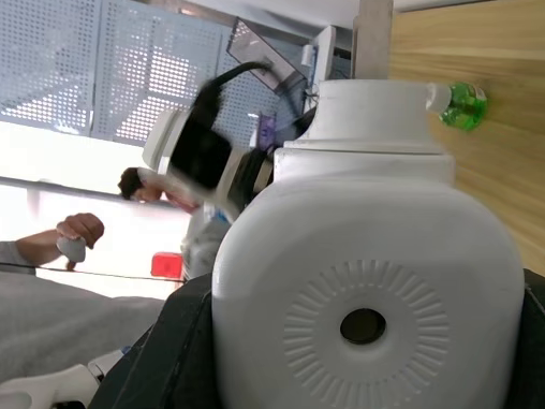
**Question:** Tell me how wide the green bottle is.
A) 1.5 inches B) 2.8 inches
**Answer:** A)

